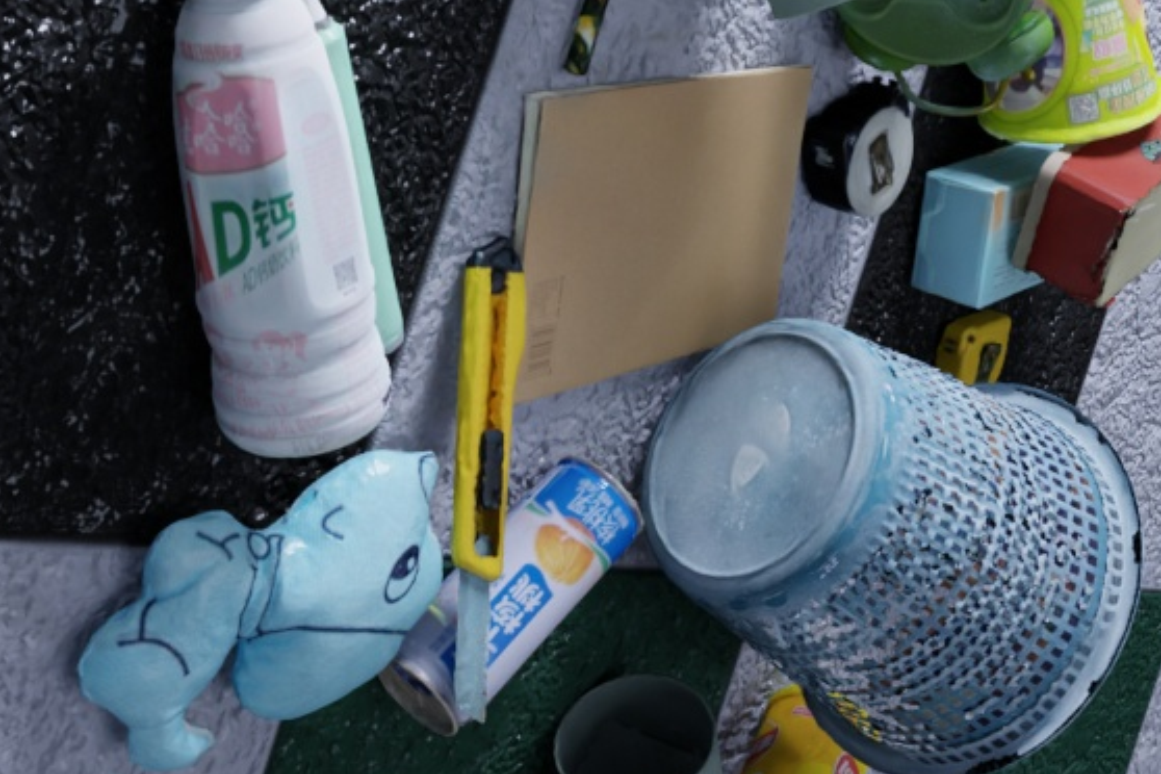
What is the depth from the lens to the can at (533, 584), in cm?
88.3
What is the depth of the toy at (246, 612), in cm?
77.7
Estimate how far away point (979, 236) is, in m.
1.160
